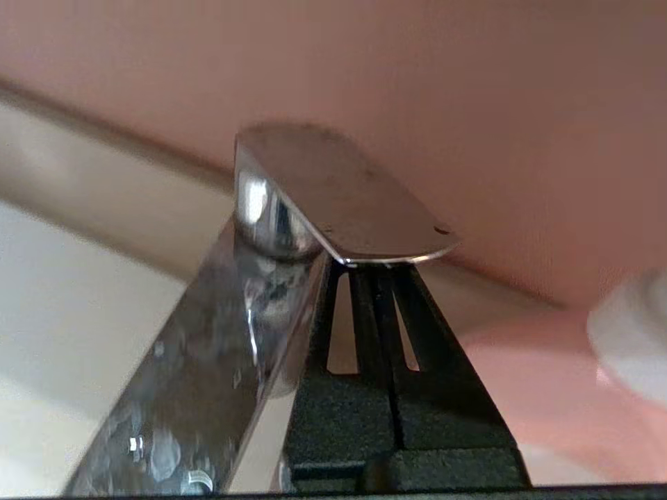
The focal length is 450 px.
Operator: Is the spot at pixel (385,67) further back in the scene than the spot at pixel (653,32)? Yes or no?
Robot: yes
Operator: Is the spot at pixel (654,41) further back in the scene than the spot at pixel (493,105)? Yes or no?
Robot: no
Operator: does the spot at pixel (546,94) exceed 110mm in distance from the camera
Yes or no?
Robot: yes
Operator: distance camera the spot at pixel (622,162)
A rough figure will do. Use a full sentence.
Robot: The spot at pixel (622,162) is at a depth of 180mm.
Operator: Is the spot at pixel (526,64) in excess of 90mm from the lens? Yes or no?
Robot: yes
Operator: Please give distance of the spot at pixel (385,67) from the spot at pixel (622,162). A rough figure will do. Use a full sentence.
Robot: distance from the spot at pixel (385,67) to the spot at pixel (622,162) is roughly 106mm
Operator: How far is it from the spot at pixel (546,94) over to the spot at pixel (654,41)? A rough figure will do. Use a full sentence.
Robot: The 3D distance between the spot at pixel (546,94) and the spot at pixel (654,41) comes to 37mm.
